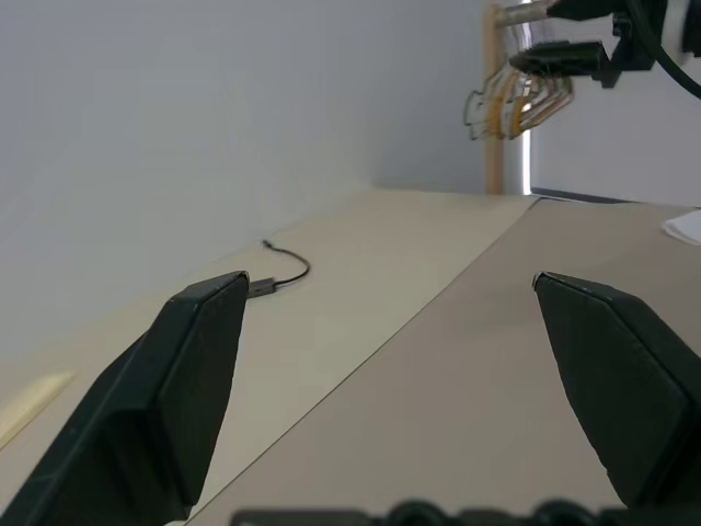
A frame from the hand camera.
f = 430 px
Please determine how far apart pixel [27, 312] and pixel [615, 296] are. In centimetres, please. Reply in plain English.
It's about 62.7 cm.
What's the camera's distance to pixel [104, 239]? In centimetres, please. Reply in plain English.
Its depth is about 57.2 cm.
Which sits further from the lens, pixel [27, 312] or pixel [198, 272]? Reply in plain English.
Pixel [198, 272] is farther.
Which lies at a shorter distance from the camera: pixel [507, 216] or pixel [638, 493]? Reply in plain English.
Pretty sure it's pixel [638, 493].
